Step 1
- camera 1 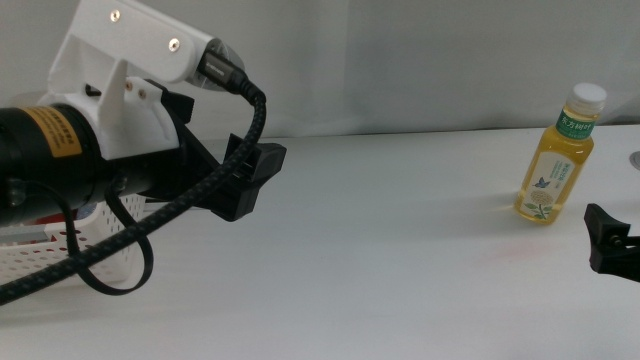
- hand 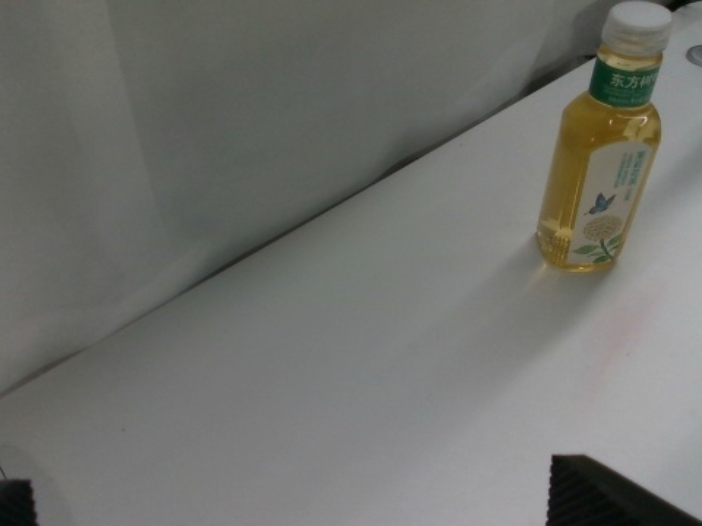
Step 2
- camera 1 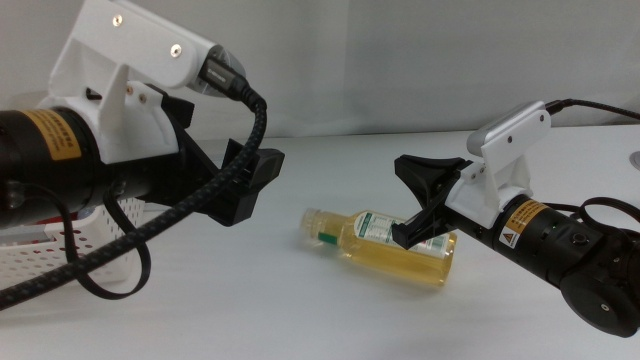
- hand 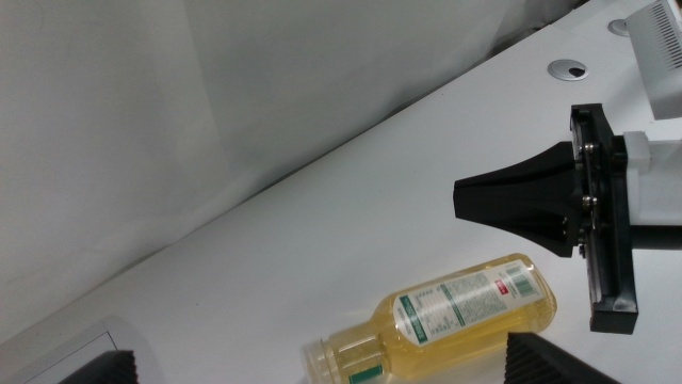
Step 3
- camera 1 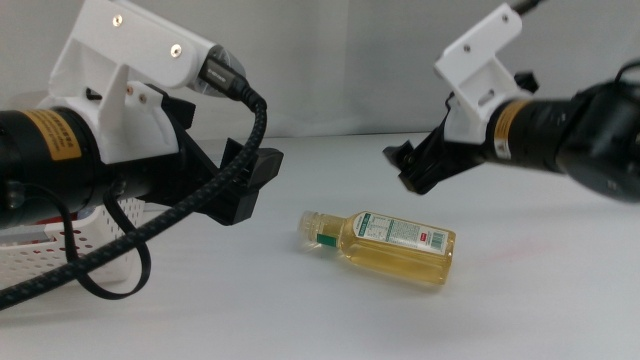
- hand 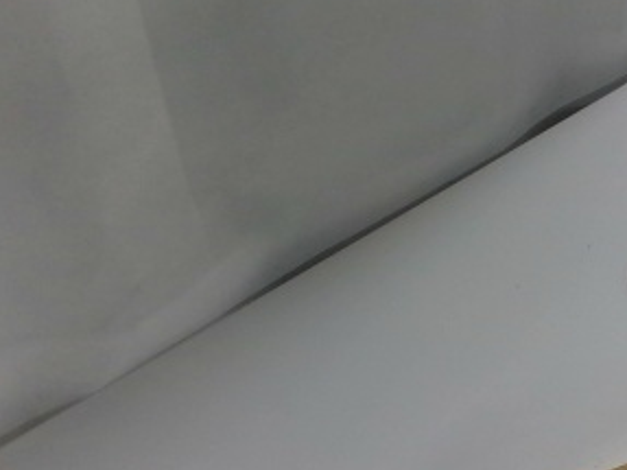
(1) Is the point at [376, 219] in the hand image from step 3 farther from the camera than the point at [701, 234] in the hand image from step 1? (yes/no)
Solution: Yes
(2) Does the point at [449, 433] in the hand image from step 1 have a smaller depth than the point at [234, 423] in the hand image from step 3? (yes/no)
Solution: Yes
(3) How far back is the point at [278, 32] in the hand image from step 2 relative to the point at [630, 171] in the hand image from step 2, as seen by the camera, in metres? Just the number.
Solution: 0.212
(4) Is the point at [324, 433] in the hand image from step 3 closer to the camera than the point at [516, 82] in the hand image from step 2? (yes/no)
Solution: Yes
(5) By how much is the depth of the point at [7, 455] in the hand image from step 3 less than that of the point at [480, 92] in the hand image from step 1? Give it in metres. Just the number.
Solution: 0.149
